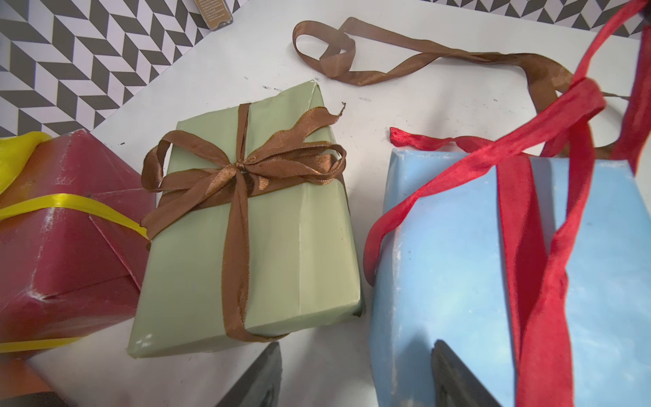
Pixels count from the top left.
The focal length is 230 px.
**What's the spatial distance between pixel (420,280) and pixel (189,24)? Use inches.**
Looks like 19.5 in.

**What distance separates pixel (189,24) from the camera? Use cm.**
Approximately 37.0 cm.

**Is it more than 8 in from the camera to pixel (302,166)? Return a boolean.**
false

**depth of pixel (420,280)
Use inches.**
Maybe 4.0 in.

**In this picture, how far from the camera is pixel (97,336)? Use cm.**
It's roughly 19.0 cm from the lens.

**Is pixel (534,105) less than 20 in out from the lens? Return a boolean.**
true

